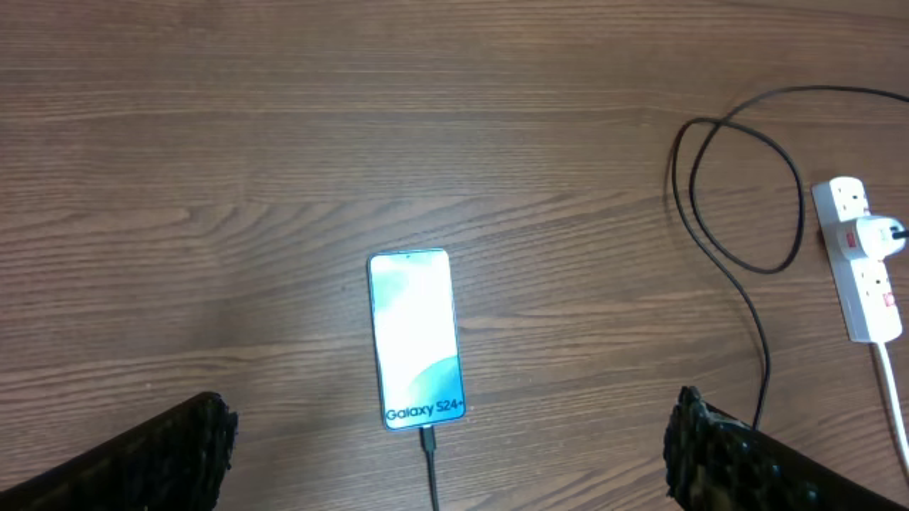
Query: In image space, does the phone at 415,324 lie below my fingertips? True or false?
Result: False.
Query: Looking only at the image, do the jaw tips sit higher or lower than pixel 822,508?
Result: Higher.
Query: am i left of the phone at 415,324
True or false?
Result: False.
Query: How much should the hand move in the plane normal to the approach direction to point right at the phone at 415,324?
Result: 1.5 inches to the left, 6.7 inches down.
